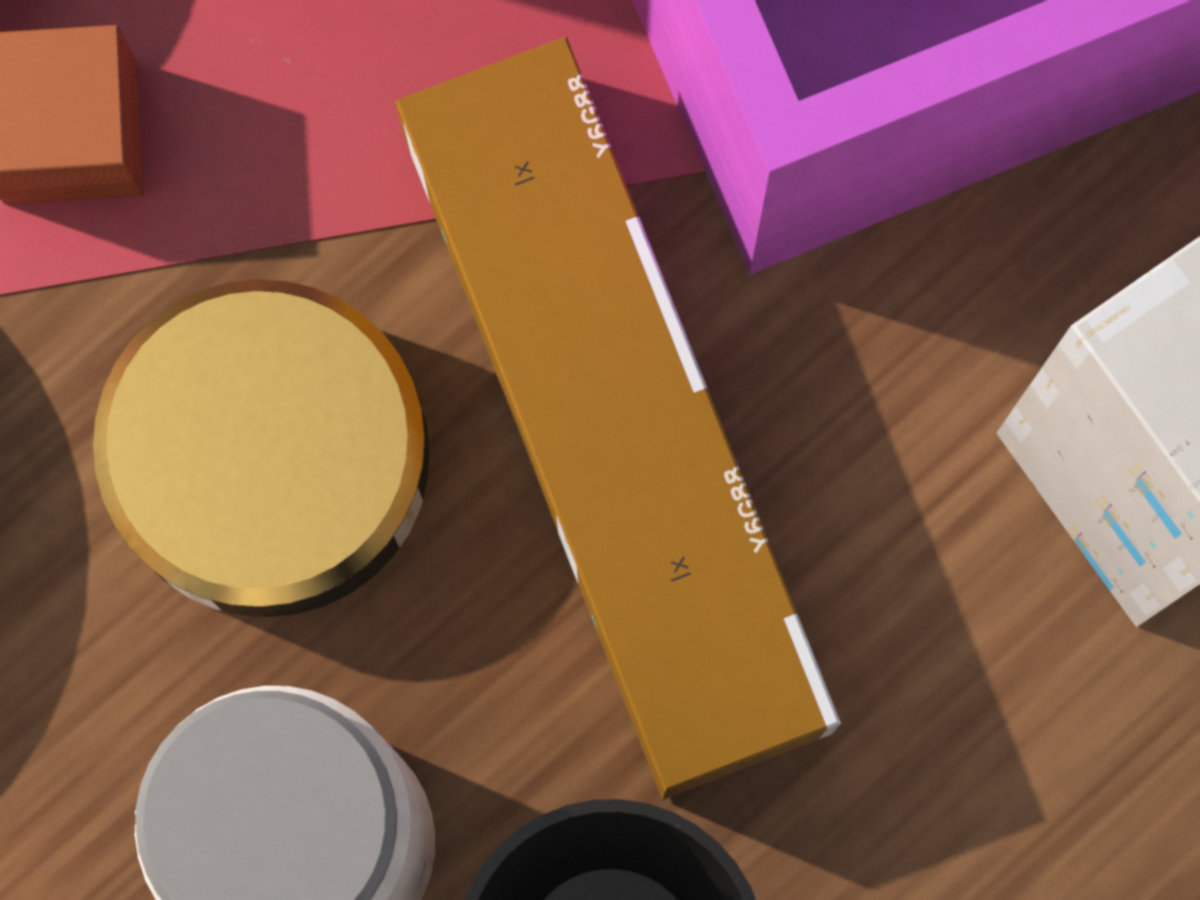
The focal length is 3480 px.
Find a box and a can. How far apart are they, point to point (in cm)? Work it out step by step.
Box: at (616, 418), depth ≈ 88.4 cm
Can: at (262, 448), depth ≈ 88.8 cm
Offset across the image ≈ 9.1 cm
Depth offset = 88.8 - 88.4 = 0.4 cm
Straight-line distance = sqrt(offset across the image^2 + depth offset^2) = sqrt(9.1^2 + 0.4^2) = 9.1 cm
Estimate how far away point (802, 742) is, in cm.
89.3
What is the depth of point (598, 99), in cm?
93.7
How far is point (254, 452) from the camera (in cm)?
88.8
